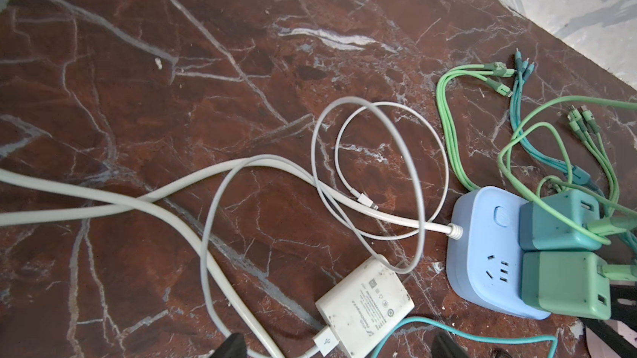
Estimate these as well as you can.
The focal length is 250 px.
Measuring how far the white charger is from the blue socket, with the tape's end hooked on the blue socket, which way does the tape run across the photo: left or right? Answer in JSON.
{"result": "left"}
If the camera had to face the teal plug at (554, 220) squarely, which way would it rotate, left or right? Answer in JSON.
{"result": "right"}
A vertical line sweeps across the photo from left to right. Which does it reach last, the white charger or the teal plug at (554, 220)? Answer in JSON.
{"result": "the teal plug"}
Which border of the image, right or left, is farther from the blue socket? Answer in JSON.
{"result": "left"}
